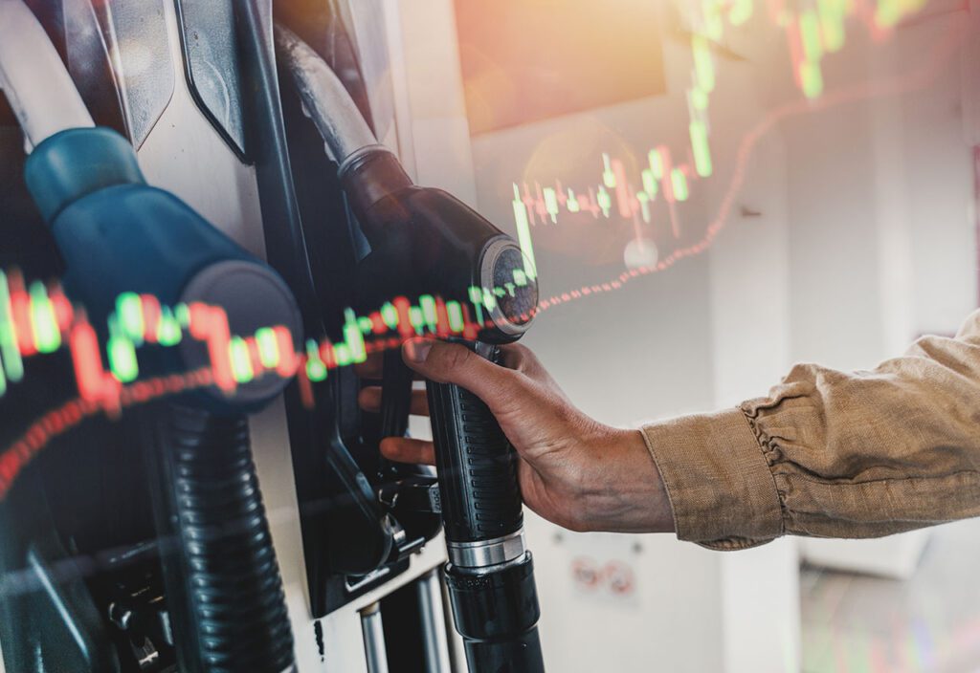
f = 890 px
Is the fuel nozzle @ (438, 246) more than 8.9 centimetres in width?
Answer: No
Is the nozzle handle grip @ (474, 464) more than 2.2 centimetres in width?
Answer: Yes
Is the metal pipe @ (324, 98) more than 1 centimetre in width?
Answer: Yes
i need the depth for the fuel nozzle @ (438, 246)
In cm, please.
Answer: 49.6 centimetres
Please tell me how long the nozzle handle grip @ (474, 464) is. In cm, please.
Answer: 11.6 centimetres
